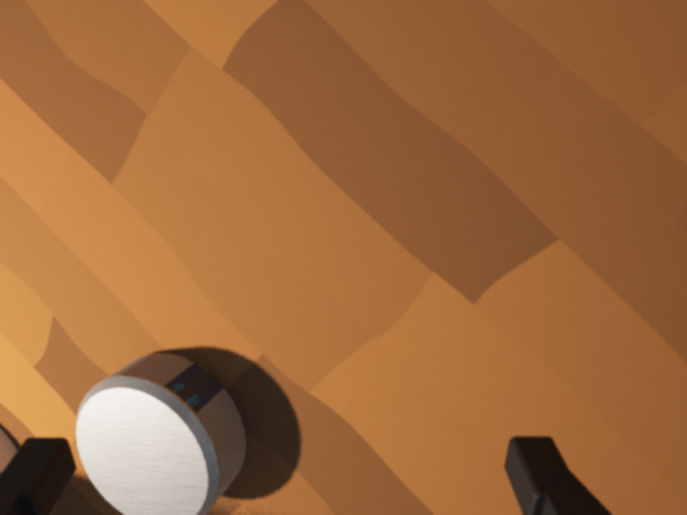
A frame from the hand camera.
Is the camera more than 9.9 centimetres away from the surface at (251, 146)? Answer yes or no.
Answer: Yes
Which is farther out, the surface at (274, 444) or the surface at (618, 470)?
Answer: The surface at (274, 444)
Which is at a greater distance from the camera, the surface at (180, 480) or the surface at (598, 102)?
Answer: The surface at (180, 480)
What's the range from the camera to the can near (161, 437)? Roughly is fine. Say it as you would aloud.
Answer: Twenty-three centimetres
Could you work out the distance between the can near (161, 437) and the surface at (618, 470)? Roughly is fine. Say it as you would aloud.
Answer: Twenty centimetres
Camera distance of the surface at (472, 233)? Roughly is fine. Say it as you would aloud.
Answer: Twenty centimetres
